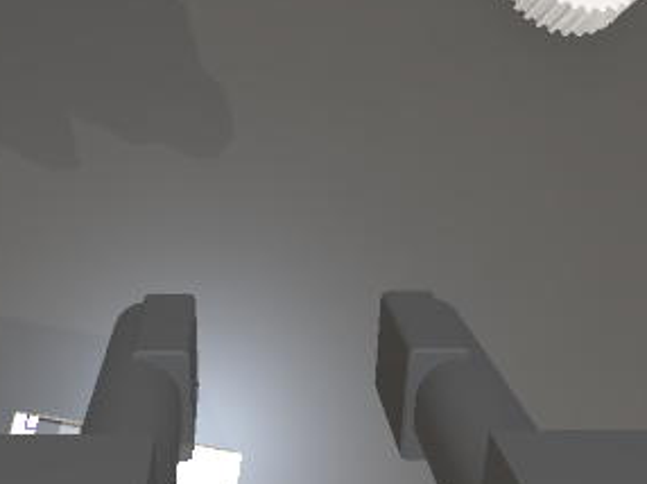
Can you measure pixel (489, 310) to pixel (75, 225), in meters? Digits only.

0.132

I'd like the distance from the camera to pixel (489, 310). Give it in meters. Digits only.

0.218

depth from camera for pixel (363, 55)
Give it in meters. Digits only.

0.233

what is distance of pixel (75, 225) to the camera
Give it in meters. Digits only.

0.195

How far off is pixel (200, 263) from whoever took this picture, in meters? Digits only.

0.201

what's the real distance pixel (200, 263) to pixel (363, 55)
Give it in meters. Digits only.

0.094

